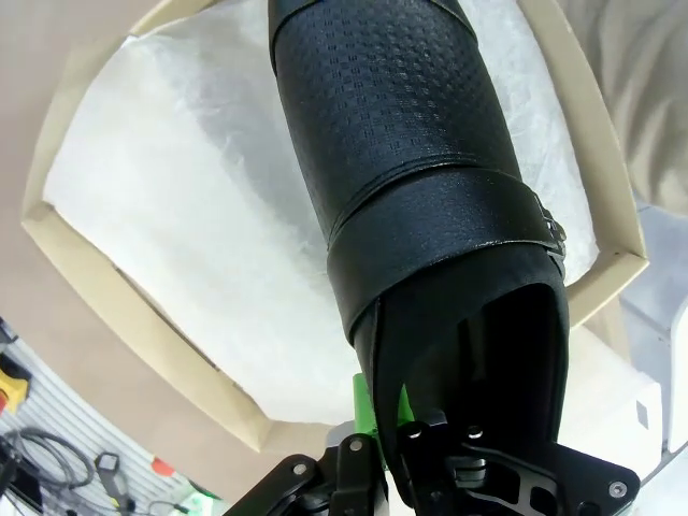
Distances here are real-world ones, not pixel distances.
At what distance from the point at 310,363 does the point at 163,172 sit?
171 millimetres

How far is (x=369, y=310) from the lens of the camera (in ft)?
0.324

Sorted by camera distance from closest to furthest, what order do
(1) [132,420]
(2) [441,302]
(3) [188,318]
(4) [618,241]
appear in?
1. (2) [441,302]
2. (4) [618,241]
3. (3) [188,318]
4. (1) [132,420]

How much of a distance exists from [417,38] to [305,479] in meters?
0.129

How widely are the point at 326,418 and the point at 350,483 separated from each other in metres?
0.271

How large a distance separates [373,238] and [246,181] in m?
0.118

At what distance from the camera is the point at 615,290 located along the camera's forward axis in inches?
10.34

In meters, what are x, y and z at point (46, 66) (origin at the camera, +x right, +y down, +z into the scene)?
(-0.268, -0.178, 0.241)

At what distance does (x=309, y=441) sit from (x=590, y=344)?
1.164 ft

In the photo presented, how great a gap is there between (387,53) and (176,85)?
0.123 meters

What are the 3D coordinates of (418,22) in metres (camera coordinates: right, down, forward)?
(0.022, -0.074, 0.101)

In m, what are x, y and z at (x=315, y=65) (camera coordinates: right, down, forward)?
(-0.009, -0.061, 0.108)

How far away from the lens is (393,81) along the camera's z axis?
3.96 inches

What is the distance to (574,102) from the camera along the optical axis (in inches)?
8.93

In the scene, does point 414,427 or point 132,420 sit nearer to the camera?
point 414,427

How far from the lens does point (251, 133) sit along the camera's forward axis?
18.6 cm

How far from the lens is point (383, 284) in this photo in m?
0.094

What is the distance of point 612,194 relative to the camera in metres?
0.248

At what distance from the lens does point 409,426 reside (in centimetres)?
10.2

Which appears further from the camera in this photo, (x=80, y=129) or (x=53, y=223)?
(x=53, y=223)

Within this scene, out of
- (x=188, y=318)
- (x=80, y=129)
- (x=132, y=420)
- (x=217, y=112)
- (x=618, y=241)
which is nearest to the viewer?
(x=217, y=112)

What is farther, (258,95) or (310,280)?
(310,280)

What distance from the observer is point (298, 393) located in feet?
1.094
